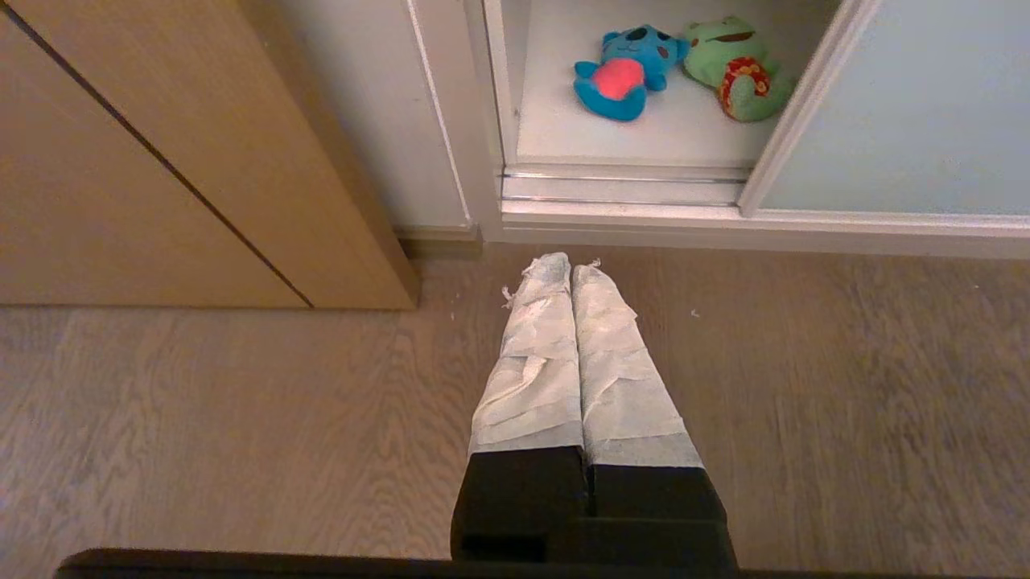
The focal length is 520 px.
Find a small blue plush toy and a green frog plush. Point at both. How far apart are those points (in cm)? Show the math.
Small blue plush toy: at (641, 51), depth: about 79.2 cm
Green frog plush: at (727, 63), depth: about 79.2 cm
Difference in the image plane: about 13.3 cm
Depth difference = 79.2 - 79.2 = 0.0 cm
Straight-line distance = sqrt(difference in the image plane^2 + depth difference^2) = sqrt(13.3^2 + 0.0^2) = 13.3 cm
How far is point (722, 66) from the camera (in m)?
0.795
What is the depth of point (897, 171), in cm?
68.0
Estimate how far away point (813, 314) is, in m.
0.776
